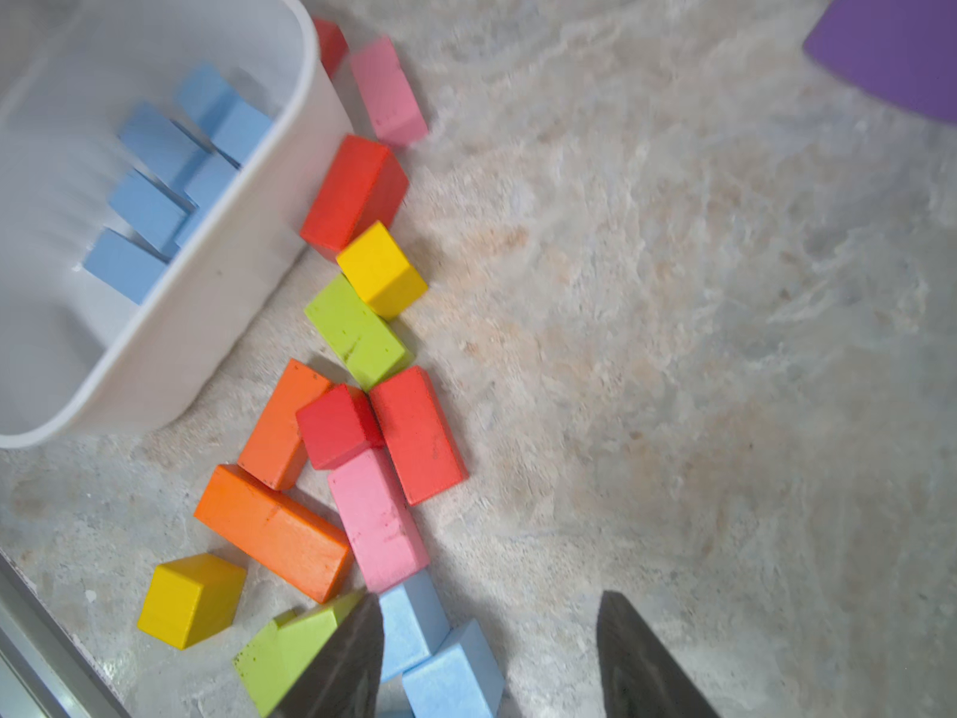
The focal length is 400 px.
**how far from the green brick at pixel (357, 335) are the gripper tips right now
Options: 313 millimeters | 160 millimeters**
160 millimeters

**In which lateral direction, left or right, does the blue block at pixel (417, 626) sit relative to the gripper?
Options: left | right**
left

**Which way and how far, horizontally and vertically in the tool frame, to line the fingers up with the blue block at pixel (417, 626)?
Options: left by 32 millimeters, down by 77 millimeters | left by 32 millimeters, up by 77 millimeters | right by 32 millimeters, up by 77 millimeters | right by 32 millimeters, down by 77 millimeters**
left by 32 millimeters, down by 77 millimeters

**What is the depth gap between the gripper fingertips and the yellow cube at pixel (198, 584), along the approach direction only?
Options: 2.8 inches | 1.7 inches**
2.8 inches

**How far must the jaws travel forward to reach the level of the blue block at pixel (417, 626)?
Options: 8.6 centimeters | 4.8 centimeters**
4.8 centimeters

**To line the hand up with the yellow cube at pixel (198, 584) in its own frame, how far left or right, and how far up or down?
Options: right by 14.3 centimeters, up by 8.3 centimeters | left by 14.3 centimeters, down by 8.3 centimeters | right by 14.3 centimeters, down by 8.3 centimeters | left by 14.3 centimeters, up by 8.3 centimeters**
left by 14.3 centimeters, down by 8.3 centimeters

